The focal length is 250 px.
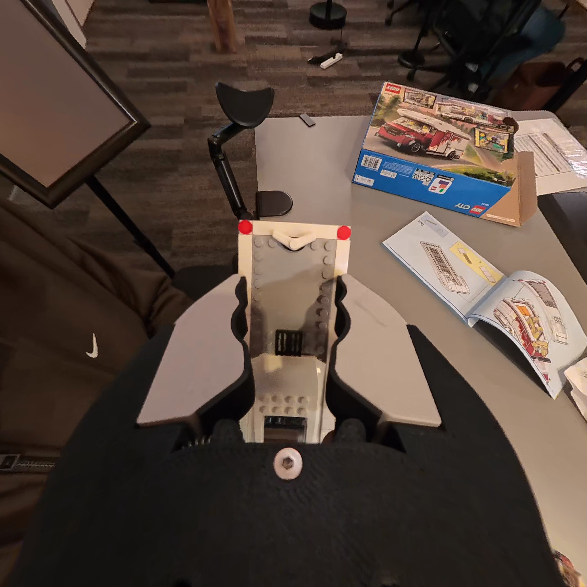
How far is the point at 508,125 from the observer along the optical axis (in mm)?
473

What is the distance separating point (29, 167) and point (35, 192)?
0.04 m

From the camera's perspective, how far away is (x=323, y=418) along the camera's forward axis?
160 mm

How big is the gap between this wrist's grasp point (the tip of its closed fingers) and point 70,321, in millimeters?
275

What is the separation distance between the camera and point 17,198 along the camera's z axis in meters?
1.50

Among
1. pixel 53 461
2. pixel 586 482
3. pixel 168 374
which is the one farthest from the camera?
pixel 586 482

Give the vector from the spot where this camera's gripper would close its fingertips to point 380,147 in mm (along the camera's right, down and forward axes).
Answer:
(157, -254, 298)

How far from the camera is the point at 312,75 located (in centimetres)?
216.5

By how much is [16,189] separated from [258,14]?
282.2 centimetres

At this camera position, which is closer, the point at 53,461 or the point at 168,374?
the point at 168,374

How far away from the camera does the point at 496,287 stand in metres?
0.42

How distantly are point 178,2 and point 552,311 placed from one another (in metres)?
4.14

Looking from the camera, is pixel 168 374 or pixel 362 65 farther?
pixel 362 65

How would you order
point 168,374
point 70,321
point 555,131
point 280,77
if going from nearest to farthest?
1. point 168,374
2. point 70,321
3. point 555,131
4. point 280,77

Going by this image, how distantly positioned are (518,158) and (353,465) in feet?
2.54

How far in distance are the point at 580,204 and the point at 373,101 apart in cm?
207.6

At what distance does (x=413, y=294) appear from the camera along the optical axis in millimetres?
417

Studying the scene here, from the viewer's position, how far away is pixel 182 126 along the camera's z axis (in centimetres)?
184.5

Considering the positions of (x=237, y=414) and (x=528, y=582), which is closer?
(x=528, y=582)

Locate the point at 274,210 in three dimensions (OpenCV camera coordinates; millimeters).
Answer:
(-37, -159, 471)

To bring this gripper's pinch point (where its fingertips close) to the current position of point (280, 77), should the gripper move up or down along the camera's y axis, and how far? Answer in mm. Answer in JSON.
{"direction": "up", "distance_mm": 1857}

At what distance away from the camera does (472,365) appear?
1.228ft

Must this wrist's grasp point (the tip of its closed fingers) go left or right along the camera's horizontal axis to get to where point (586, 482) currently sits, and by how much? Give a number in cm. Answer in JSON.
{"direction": "right", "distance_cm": 38.0}

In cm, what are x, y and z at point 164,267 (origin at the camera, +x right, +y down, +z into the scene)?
(-47.3, -9.6, 90.1)

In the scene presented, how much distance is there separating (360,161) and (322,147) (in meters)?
0.13

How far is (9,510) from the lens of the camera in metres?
0.20

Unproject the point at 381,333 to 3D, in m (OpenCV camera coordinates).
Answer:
(0.032, 0.014, 0.088)
